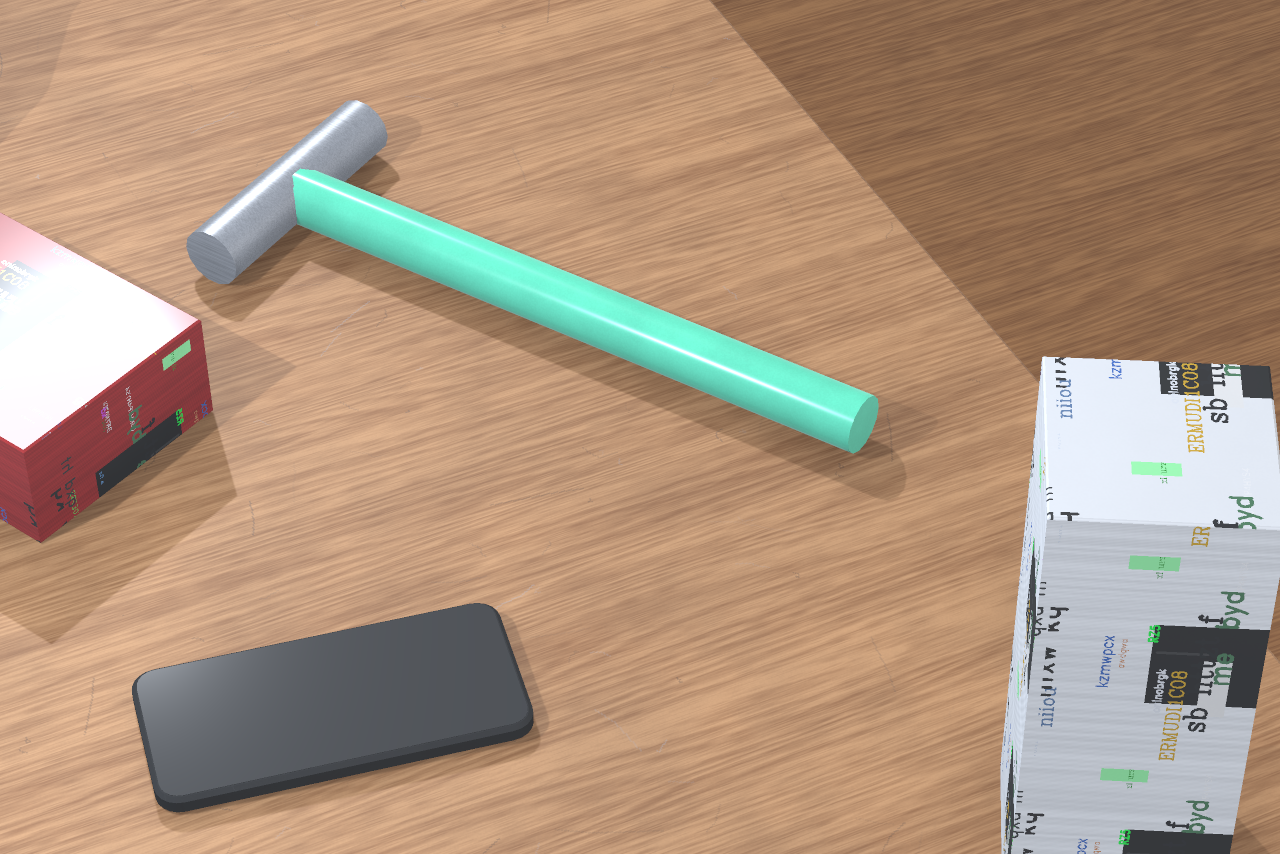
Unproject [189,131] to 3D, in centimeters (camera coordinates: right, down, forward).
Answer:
(-20.5, -13.4, 144.0)

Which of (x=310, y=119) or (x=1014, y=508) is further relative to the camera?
(x=310, y=119)

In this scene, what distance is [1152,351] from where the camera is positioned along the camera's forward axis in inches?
105.64

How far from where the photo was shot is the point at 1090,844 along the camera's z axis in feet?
3.48

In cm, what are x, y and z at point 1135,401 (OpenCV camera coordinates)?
(15.7, -0.8, 100.1)

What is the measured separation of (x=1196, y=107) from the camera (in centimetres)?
293.7

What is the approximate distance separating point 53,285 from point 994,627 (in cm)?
40.3

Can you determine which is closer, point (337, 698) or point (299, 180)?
point (337, 698)

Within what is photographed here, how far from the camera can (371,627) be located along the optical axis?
1.20 meters

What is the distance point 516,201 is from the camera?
4.593ft

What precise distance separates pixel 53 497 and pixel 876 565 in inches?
12.68

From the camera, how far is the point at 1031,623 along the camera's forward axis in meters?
1.01

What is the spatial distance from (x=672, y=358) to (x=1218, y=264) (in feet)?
5.12

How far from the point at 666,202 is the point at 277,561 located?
0.27 metres

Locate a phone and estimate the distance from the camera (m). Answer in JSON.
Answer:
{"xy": [330, 706], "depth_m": 1.166}

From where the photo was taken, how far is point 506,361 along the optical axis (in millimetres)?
1320

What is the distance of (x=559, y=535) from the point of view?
1.24 meters

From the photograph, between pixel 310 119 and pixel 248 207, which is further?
pixel 310 119
